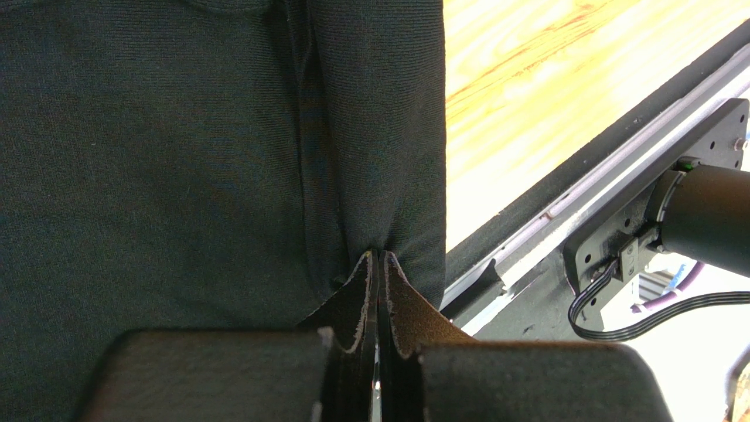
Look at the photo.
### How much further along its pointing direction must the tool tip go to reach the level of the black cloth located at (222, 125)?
Roughly 2.0 cm ahead of the tips.

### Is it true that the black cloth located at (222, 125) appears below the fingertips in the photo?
No.

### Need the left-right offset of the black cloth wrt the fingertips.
5.1 cm to the left, more or less.

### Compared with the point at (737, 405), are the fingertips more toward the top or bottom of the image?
The fingertips are nearer the top of the image than the point at (737, 405).

